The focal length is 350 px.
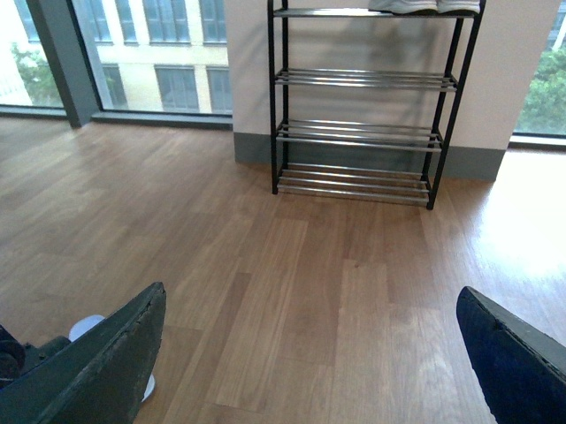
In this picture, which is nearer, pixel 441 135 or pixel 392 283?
pixel 392 283

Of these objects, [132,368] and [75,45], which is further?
[75,45]

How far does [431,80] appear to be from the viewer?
3.571 ft

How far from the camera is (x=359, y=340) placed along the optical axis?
2.237ft

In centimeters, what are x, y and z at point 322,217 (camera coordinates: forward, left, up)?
(105.2, -11.6, -0.5)

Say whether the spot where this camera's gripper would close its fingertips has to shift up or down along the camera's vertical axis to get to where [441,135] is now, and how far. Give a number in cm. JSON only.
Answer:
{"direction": "up", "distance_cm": 28.9}

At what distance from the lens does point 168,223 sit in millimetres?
1037

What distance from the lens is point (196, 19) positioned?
1500mm

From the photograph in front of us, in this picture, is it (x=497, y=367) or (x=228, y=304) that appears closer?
(x=497, y=367)

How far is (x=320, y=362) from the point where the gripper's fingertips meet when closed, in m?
0.600

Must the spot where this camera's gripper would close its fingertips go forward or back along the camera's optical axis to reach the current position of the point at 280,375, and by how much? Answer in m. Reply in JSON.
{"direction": "forward", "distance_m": 0.524}

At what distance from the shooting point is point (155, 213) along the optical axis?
108.6 cm

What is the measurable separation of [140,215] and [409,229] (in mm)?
802

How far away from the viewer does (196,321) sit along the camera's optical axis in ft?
2.391

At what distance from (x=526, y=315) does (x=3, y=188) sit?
5.259ft

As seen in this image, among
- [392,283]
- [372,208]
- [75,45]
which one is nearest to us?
[392,283]

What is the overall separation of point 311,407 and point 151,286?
1.875ft

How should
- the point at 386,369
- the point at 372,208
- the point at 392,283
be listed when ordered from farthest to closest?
the point at 372,208 > the point at 392,283 > the point at 386,369

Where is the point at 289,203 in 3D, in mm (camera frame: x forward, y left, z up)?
(1126, -20, 40)

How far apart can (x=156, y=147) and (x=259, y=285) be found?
991 millimetres

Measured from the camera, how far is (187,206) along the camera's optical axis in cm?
112.0

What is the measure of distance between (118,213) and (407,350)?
0.898 meters

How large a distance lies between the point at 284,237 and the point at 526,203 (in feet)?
2.565

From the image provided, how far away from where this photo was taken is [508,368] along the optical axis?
0.258 ft

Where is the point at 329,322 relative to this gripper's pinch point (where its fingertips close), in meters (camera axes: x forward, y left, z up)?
(0.620, -0.086, -0.196)

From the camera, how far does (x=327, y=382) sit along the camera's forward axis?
24.06 inches

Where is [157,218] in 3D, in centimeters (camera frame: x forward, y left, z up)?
(106.1, 37.9, -0.7)
